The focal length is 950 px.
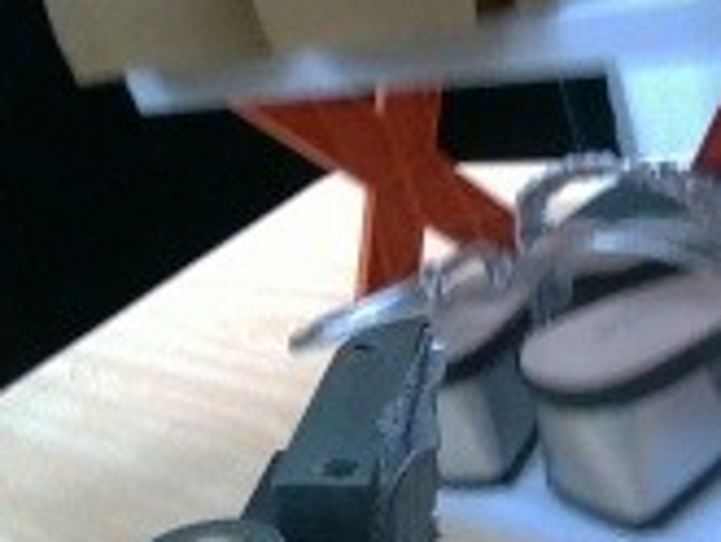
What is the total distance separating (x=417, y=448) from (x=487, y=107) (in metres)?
1.479

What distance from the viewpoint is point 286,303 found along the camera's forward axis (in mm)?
562

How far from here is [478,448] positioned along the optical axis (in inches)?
12.45

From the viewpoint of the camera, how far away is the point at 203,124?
56.13 inches

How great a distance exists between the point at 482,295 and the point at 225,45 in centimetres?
12.7

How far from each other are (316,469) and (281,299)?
49.6cm

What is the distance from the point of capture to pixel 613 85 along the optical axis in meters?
1.906

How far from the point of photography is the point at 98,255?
1.321 meters

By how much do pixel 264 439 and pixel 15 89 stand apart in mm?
948

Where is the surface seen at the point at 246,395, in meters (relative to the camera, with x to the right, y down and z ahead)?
(-0.054, 0.062, 0.479)

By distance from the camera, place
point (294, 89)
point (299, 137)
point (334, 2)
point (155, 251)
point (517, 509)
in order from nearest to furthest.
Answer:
point (334, 2) < point (294, 89) < point (517, 509) < point (299, 137) < point (155, 251)

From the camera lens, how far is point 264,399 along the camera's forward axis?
1.537 feet

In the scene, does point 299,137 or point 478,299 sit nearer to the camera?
point 478,299

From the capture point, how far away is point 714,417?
0.276 meters

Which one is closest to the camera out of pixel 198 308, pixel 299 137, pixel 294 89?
pixel 294 89

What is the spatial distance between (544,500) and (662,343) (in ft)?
0.236

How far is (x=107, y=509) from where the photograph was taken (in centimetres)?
43.4

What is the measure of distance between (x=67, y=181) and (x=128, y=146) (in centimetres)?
9.8

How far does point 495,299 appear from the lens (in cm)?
33.0

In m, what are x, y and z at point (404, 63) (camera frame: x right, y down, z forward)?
(0.011, -0.049, 0.229)

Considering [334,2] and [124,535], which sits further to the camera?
[124,535]

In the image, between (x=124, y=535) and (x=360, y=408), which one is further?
(x=124, y=535)

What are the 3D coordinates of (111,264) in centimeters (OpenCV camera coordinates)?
(-32.1, -0.6, 133.3)
